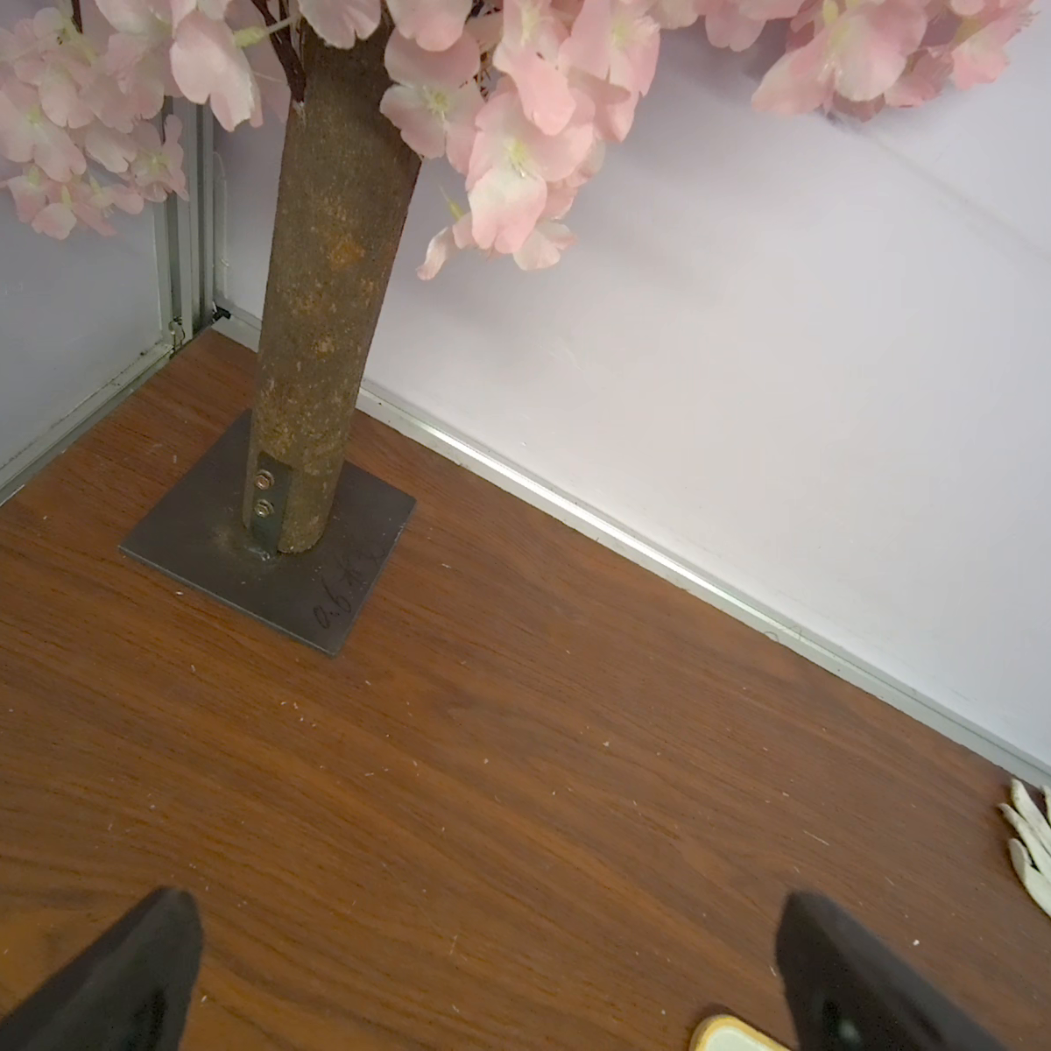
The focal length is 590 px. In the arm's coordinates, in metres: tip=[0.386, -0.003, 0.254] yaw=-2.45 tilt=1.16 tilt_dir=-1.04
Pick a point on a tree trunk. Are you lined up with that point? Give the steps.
Tree trunk: pixel (327, 346)
Spot straight below the gripper: (306, 997)
Gap right in the image ≈ -0.051 m (measured parallel to the ground, though from here the point appears right of the landing spot)
Gap up in the image ≈ 0.222 m
Image right, in the arm's axes = (cos(yaw), sin(yaw)) = (cos(-2.45), sin(-2.45)) = (-0.770, -0.638)
Image up, in the arm's axes = (-sin(yaw), cos(yaw)) = (0.638, -0.770)
Move = gap right · image right + gap up · image up = -0.051 · (-0.770, -0.638) + 0.222 · (0.638, -0.770) = (0.181, -0.138) m
Target = tip + move = (0.386, -0.003) + (0.181, -0.138) = (0.567, -0.141) m
Length of the move = √(0.181² + (-0.138)²) = 0.228 m
Lined up (within 0.02 m)? 0.228 ≥ 0.02, so no
